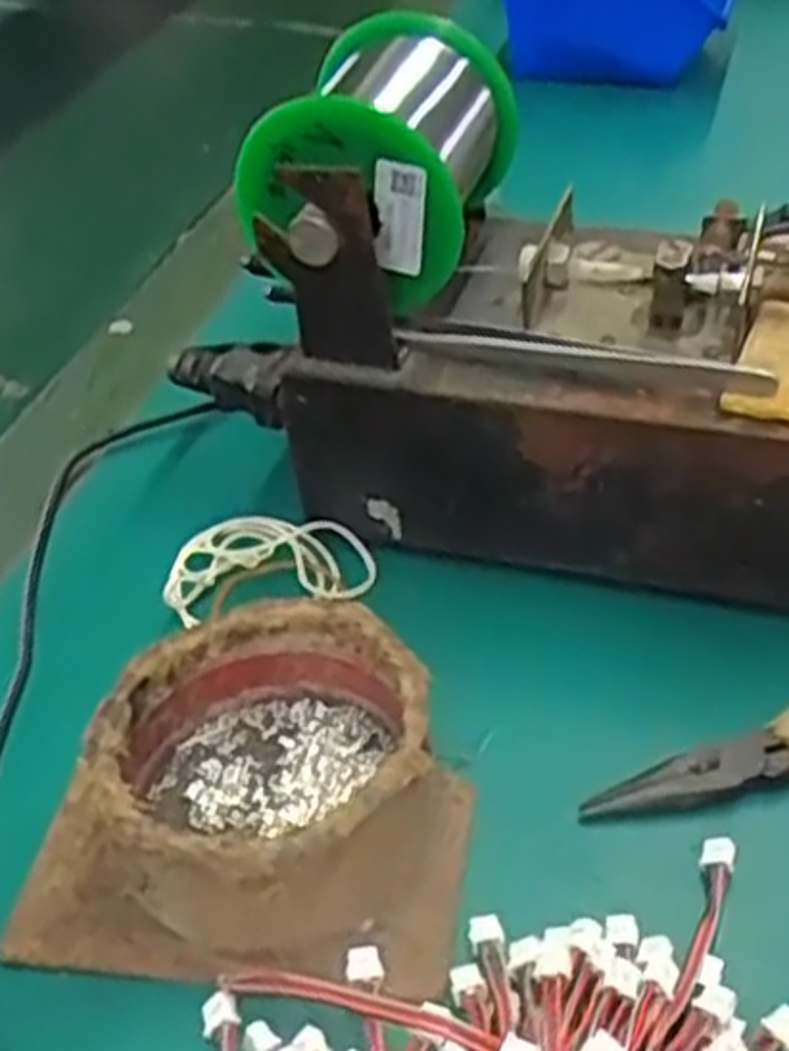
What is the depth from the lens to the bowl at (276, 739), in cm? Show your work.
Opposite edges: (69, 802), (421, 662)
Real size across the view ≈ 9.7 cm
Size in the image = √((421 − 69)² + (802 − 662)²) = 379 px
Focal length ≈ 1220 px
Distance from the camera = focal length × real size ÷ size in the image = 1220 × 9.7 ÷ 379 = 31.2 cm
